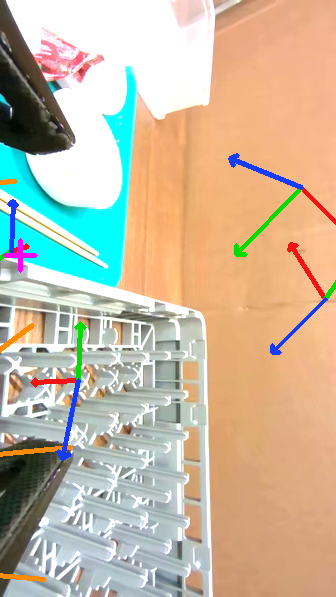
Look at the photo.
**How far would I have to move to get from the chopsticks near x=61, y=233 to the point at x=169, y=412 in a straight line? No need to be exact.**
~30cm

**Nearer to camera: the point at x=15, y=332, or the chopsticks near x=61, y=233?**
The point at x=15, y=332

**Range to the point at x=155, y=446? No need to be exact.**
~35cm

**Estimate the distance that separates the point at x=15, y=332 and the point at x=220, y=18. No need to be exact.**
~100cm

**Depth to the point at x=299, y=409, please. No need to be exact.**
~50cm

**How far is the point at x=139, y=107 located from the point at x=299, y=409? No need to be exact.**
~60cm

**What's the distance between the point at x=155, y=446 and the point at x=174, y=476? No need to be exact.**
~9cm

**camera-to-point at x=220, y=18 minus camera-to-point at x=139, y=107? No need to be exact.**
~27cm

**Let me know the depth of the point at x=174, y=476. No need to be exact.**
~40cm

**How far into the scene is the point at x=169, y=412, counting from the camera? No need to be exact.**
~46cm

